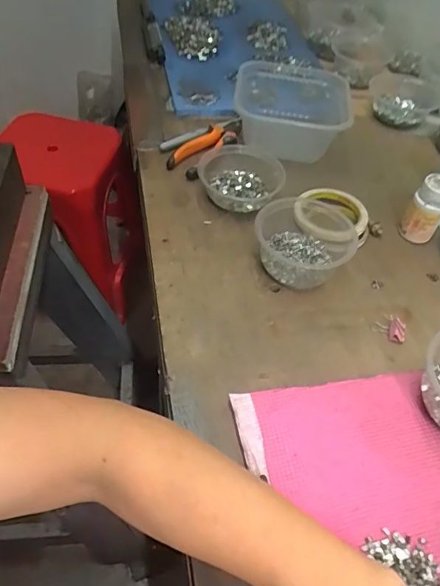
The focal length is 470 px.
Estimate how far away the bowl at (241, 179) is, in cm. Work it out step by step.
Edge pixels: (198, 176), (285, 176)
True size across the line of sight ~ 12.1 cm
Size in the image = 285 - 198 = 87 px
Distance from the camera = focal length * true size / size in the image = 470 * 12.1 / 87 = 65.4 cm
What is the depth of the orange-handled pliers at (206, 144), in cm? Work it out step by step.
Edge pixels: (167, 161), (241, 122)
True size across the line of sight ~ 12.7 cm
Size in the image = sqrt((241 - 167)**2 + (161 - 122)**2) = 84 px
Distance from the camera = focal length * true size / size in the image = 470 * 12.7 / 84 = 71.1 cm
